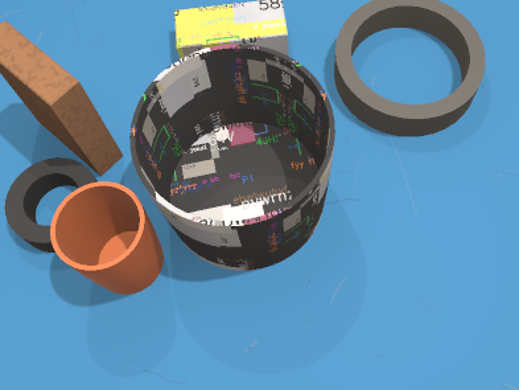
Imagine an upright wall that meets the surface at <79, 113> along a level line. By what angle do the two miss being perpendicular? 90°
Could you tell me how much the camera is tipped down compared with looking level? 68°
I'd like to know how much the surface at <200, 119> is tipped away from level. 88°
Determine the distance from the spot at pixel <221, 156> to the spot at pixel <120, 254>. 82 millimeters
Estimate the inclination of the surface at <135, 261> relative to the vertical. 2°
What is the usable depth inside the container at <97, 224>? 62 millimeters
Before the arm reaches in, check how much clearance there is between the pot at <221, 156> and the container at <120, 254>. 6 millimeters
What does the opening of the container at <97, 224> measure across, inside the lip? 41 millimeters
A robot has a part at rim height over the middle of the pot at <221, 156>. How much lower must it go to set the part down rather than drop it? 78 millimeters
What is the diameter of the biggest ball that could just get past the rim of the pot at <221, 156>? 95 millimeters
